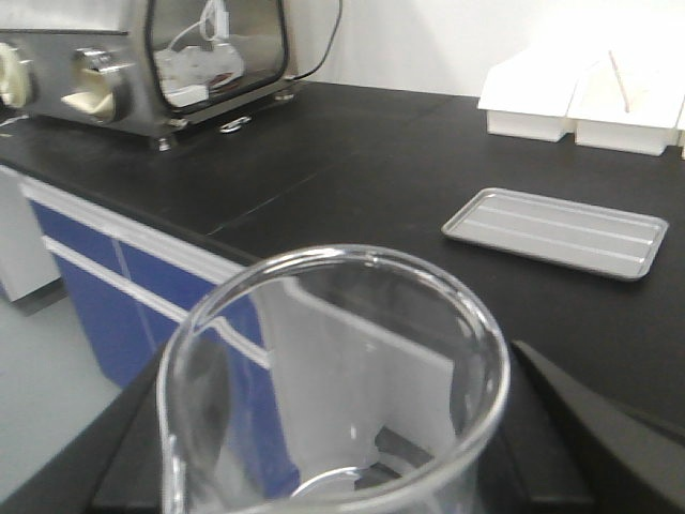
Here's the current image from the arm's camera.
When you look at this picture and think about how far things are from the camera, which would you say is nearer, pixel (174, 421) or pixel (579, 40)? -> It's pixel (174, 421).
distance from pixel (174, 421) to pixel (533, 496)? -> Close to 5.9 centimeters.
Which is nearer in depth, pixel (644, 484) or pixel (633, 238)? -> Pretty sure it's pixel (644, 484).
Please report the distance between the lens and pixel (533, 496). -> It's 7.5 centimeters away.
Camera distance of pixel (507, 300)? -> I'd say 57.2 centimeters.
